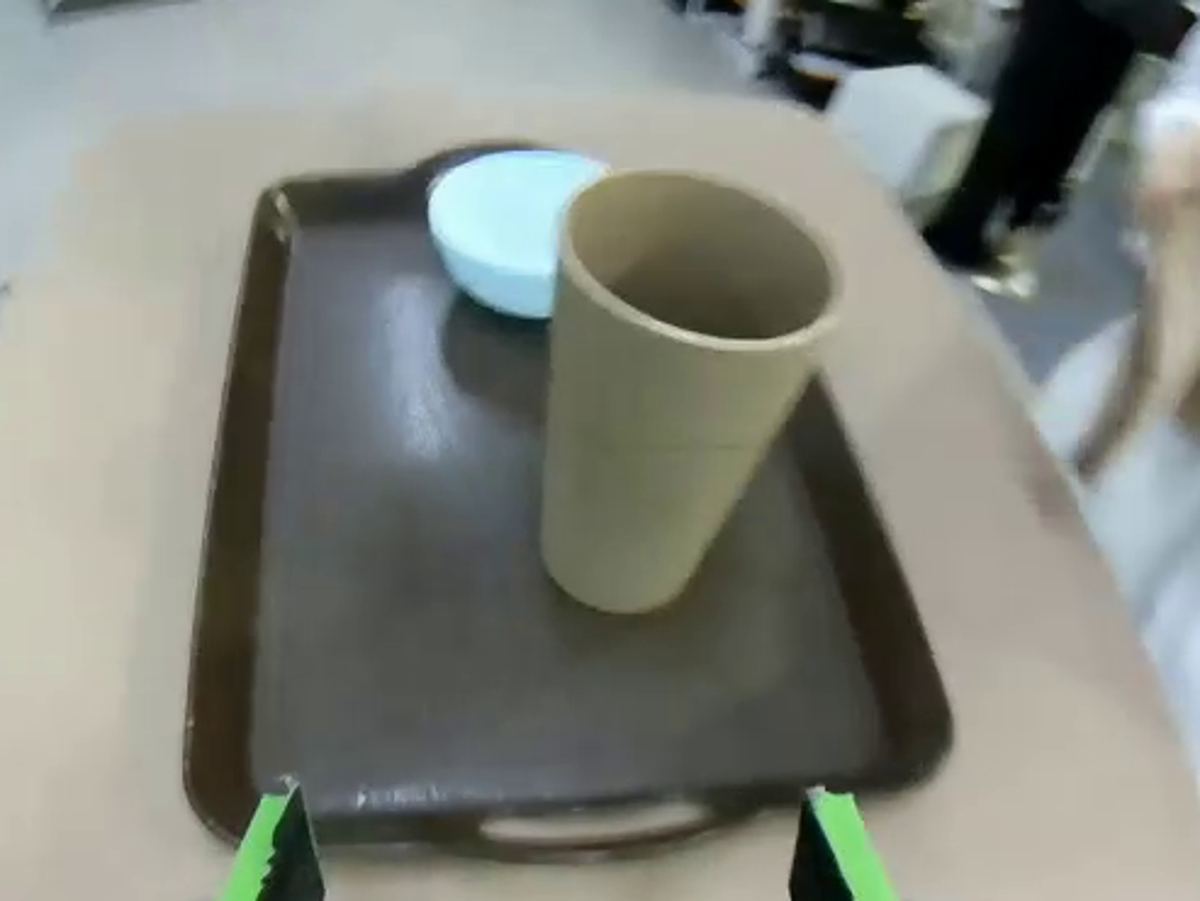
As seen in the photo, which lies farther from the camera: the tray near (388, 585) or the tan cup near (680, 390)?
The tray lies farther out.

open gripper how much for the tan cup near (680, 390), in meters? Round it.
Maybe 0.07 meters.

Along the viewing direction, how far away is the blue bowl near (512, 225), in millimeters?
Roughly 437 millimeters from the viewpoint.

